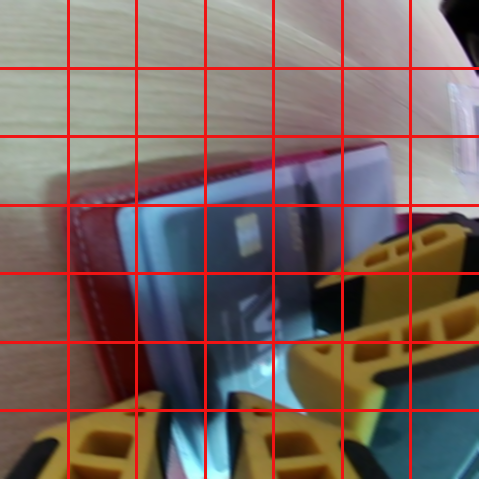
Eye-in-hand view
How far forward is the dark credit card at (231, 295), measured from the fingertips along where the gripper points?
1.9 cm
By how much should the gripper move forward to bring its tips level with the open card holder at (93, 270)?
0.9 cm
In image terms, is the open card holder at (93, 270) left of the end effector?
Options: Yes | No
Yes
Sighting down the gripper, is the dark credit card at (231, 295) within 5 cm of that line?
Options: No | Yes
Yes
